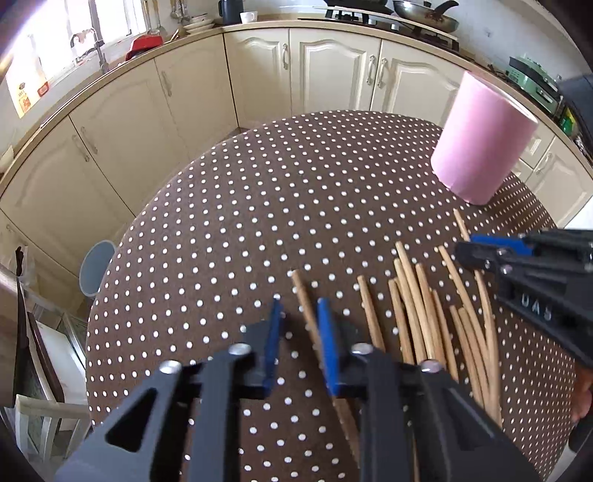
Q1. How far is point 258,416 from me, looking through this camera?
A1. 103 millimetres

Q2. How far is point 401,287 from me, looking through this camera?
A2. 139 millimetres

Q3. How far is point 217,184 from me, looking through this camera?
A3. 188 millimetres

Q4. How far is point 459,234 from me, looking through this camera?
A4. 162 millimetres

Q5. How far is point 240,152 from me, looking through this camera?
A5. 209 millimetres

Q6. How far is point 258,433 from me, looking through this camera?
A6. 98 millimetres

